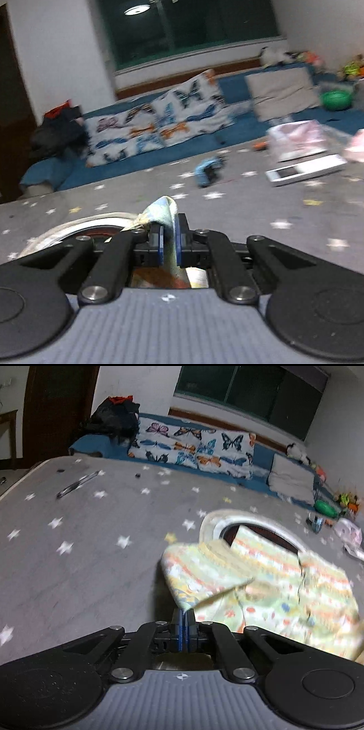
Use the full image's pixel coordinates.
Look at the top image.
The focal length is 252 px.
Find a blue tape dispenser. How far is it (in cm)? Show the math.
Pixel: (207, 170)
Opposite edges: (201, 162), (216, 178)
Size in pixels = √((216 − 201)² + (178 − 162)²) = 22 px
Real size ≈ 4.6 cm
Distance from the camera = focal length × real size / size in pixels = 252 × 4.6 / 22 = 52.7 cm
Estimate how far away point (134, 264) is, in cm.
8.9
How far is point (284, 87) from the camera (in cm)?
187.3
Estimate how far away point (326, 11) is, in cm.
162.9
